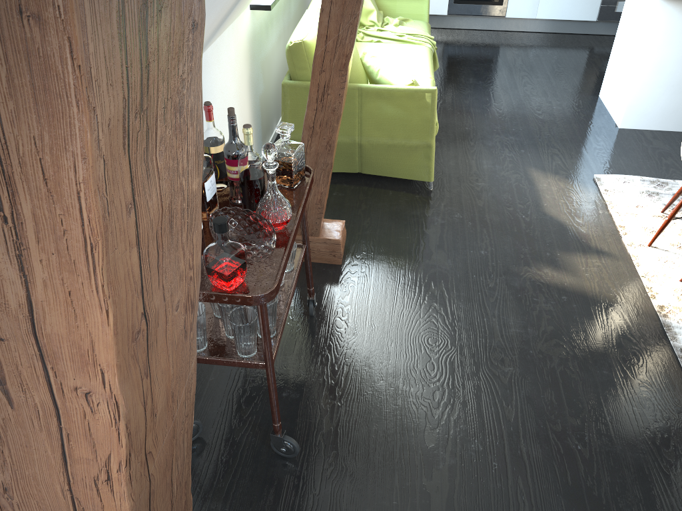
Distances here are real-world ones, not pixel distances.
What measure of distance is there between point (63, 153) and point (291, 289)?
188 cm

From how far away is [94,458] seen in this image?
0.36 meters

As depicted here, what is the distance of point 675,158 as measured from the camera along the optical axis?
3837 millimetres

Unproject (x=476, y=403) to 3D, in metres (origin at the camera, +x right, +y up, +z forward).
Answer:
(0.51, -0.56, 2.21)

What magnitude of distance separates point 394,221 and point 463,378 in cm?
113

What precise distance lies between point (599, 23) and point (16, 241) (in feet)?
22.2

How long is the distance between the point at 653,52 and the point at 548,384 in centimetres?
274

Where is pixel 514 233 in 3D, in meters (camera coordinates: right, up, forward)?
(0.92, 0.12, 3.13)

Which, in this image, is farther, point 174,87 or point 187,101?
point 187,101

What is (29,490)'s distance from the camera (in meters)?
0.39

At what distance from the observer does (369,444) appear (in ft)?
6.77

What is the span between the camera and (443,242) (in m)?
3.06

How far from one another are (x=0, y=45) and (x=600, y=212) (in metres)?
3.47

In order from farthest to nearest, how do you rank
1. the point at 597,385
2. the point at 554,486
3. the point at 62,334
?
1. the point at 597,385
2. the point at 554,486
3. the point at 62,334

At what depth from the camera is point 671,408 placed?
220cm

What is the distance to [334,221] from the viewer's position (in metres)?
2.93

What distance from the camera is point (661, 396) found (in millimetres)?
2246

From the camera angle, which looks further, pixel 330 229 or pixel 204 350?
pixel 330 229

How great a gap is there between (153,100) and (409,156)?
10.5ft

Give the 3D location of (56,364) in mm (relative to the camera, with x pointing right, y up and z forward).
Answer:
(-150, -57, 311)

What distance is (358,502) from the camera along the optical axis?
189cm

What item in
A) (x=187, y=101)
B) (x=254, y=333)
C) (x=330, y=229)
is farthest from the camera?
(x=330, y=229)

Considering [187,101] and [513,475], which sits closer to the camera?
[187,101]
